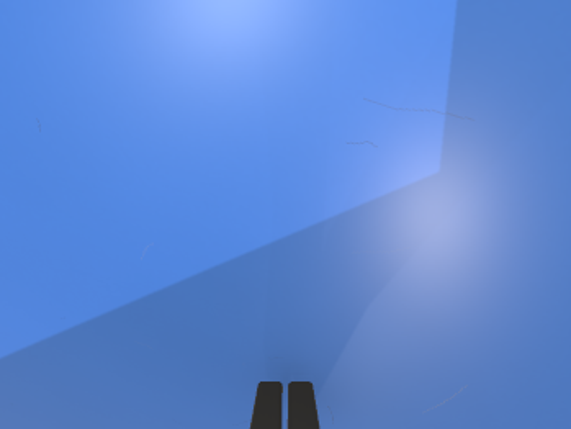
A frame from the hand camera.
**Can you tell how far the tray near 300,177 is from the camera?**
0.065 m.

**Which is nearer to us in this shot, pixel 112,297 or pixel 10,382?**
Pixel 112,297.

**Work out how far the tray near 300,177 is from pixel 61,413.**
0.104 m.

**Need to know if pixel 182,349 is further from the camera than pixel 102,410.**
No.

